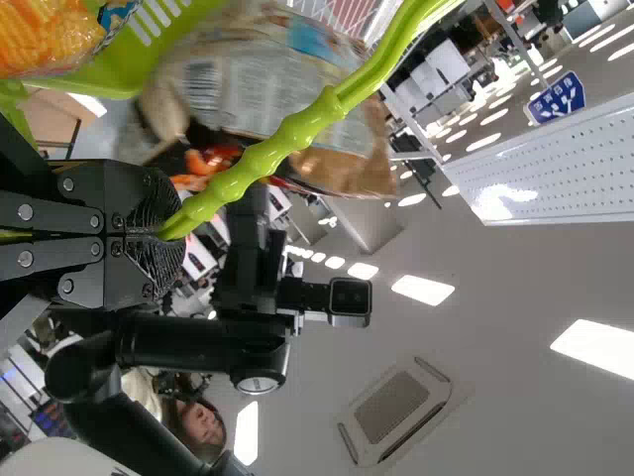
[INFO] the spot at (x=75, y=272)/the spot at (x=72, y=391) closer to camera: The spot at (x=75, y=272).
[INFO] range to the spot at (x=301, y=293): 400 millimetres.
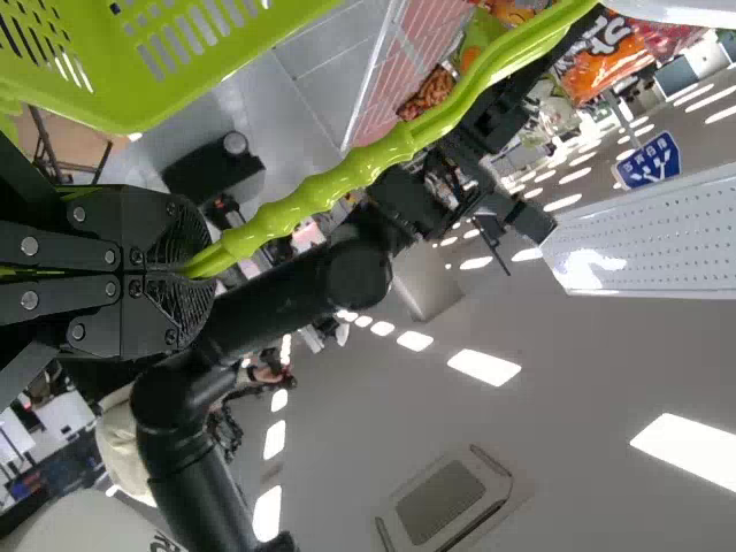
[INFO] the spot at (x=291, y=313)/the spot at (x=168, y=84) closer to camera: The spot at (x=168, y=84).
[INFO] range to the spot at (x=20, y=214): 129 millimetres.
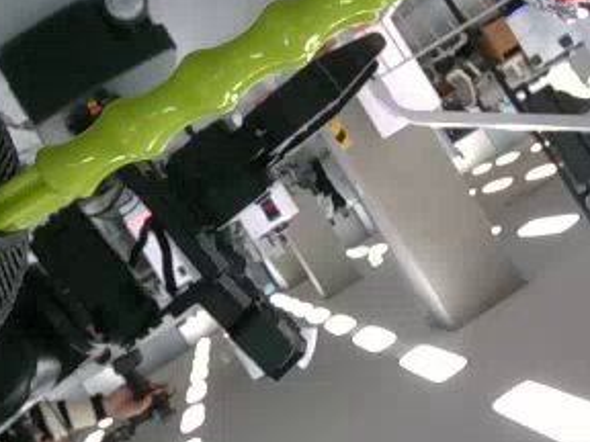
[INFO] the spot at (x=158, y=195)/the spot at (x=72, y=15) closer to camera: The spot at (x=158, y=195).
[INFO] range to the spot at (x=148, y=201): 506 millimetres.
